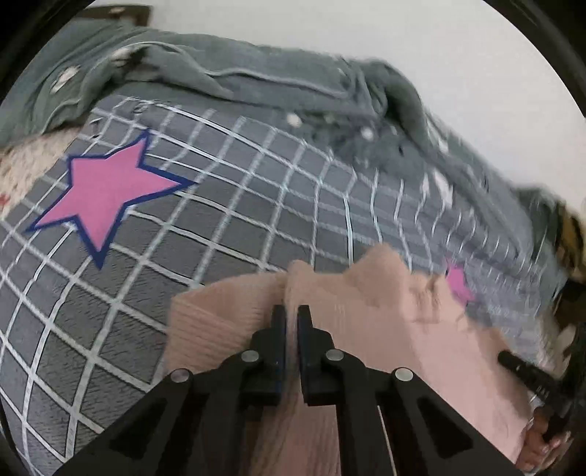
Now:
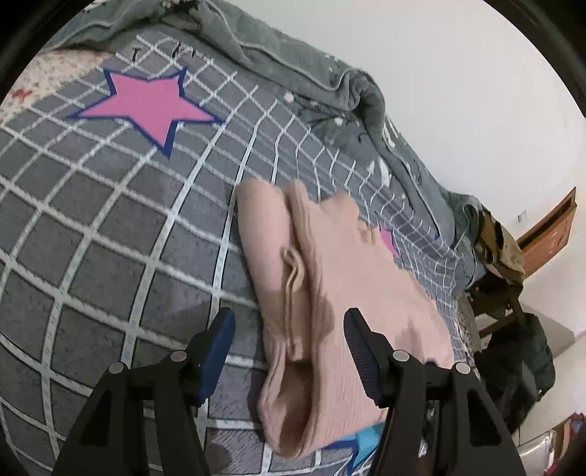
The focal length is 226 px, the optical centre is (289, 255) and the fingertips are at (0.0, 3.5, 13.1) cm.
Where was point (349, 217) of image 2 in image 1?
[394, 283]
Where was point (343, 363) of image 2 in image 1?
out of view
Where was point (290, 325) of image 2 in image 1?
out of view
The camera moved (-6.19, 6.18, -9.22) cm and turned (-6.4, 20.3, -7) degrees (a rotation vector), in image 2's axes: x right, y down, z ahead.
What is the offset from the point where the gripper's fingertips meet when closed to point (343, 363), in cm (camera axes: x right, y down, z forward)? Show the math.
Match in image 1: out of view, so can't triangulate
Estimated depth ≈ 12.6 cm
Right of the camera ≈ 3.4 cm
Down from the camera ≈ 6.7 cm
Offset = (right, down, depth) - fingertips = (3.4, 6.7, 12.6) - (0.0, 3.5, 13.1) = (3.4, 3.2, -0.5) cm
Would the fingertips close on that exact spot? no
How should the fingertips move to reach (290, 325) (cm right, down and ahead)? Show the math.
Match in image 1: out of view, so can't triangulate
Estimated depth ≈ 13.0 cm
Right of the camera ≈ 0.1 cm
Down from the camera ≈ 4.2 cm
Offset = (right, down, depth) - fingertips = (0.1, 4.2, 13.0) - (0.0, 3.5, 13.1) = (0.1, 0.7, -0.1) cm
Would the fingertips close on that exact spot? yes
